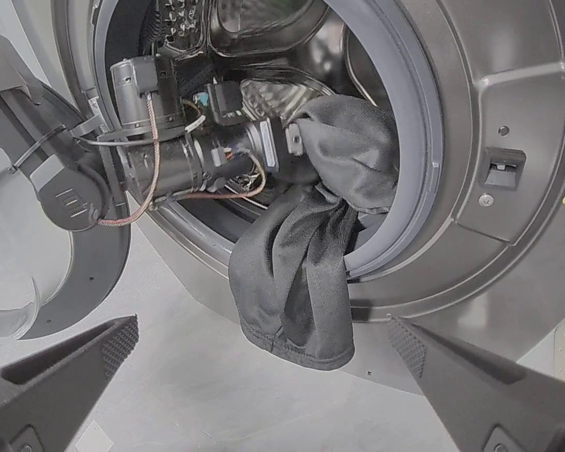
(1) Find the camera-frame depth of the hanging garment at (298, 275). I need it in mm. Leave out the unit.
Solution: 262
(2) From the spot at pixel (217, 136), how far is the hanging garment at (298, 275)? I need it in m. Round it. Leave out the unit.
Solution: 0.15
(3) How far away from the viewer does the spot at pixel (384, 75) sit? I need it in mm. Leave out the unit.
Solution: 112
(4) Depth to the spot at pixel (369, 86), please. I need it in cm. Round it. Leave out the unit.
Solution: 36
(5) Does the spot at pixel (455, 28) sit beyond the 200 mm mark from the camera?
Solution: no
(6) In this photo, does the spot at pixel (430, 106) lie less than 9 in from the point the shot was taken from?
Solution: yes
